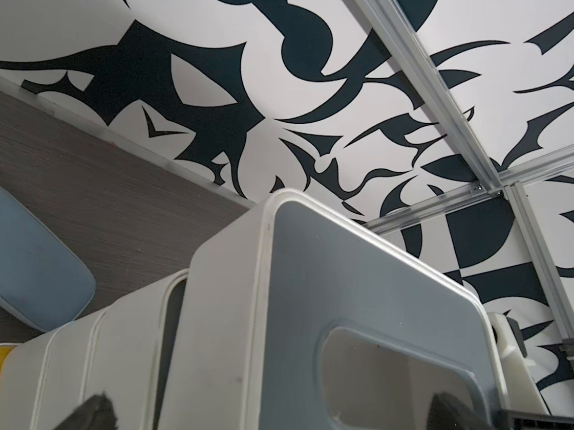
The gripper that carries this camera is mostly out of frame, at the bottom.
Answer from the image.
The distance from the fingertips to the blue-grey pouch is 37.9 cm.
